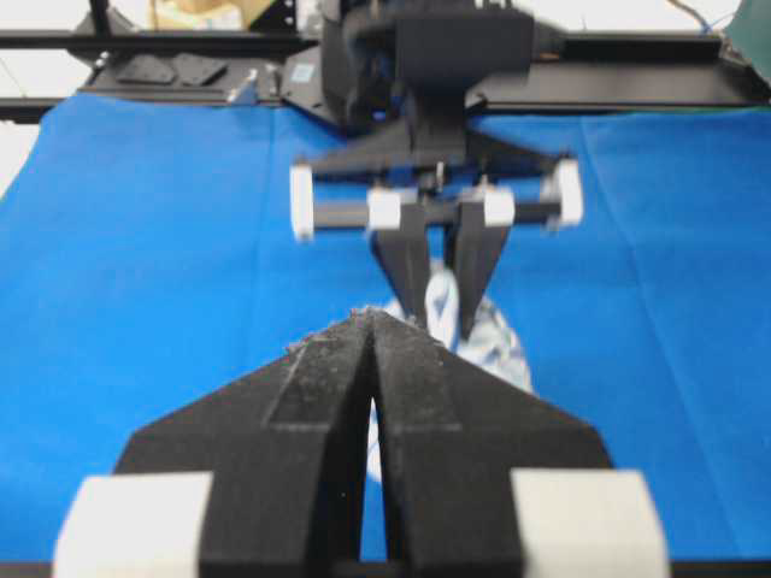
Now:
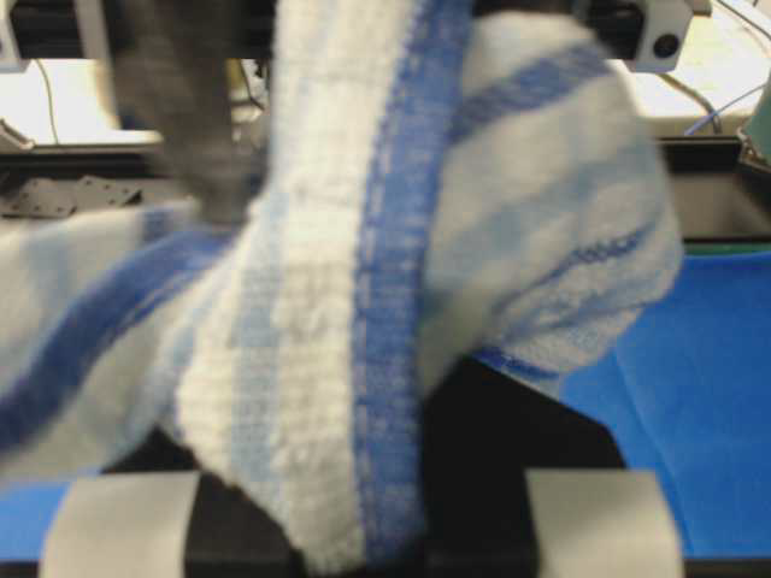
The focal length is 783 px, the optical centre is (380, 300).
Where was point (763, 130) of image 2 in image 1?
[740, 28]
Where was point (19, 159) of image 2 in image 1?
[128, 40]
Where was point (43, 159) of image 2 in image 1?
[148, 41]
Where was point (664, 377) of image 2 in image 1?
[635, 191]
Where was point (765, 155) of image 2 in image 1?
[739, 49]
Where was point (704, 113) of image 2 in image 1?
[699, 27]
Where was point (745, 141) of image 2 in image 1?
[724, 39]
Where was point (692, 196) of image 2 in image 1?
[676, 80]
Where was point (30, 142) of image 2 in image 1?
[136, 27]
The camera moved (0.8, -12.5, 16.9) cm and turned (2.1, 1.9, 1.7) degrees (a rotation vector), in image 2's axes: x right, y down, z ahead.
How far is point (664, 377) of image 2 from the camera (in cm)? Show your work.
Match in image 1: (635, 191)
Lens distortion: small
Without the rotation = (635, 191) rotated by (-2.1, -1.9, -1.7) degrees = (603, 214)
Disparity in y = 214 - 377 = -163 px
Pixels from centre = 214 - 300 = -86 px
Depth = (focal length * move down - pixels from centre * move ahead) / disparity = (783 * (-12.5) - (-86) * 16.9) / (-163) = (-9787.5 - (-1453.4)) / (-163) = -8334.1 / (-163) = 51.1 cm
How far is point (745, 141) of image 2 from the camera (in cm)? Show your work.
Match in image 1: (724, 39)
Lens distortion: small
Without the rotation = (724, 39) rotated by (-2.1, -1.9, -1.7) degrees = (682, 64)
Disparity in y = 64 - 141 = -77 px
Pixels from centre = 64 - 300 = -236 px
Depth = (focal length * move down - pixels from centre * move ahead) / disparity = (783 * (-12.5) - (-236) * 16.9) / (-77) = (-9787.5 - (-3988.4)) / (-77) = -5799.1 / (-77) = 75.3 cm
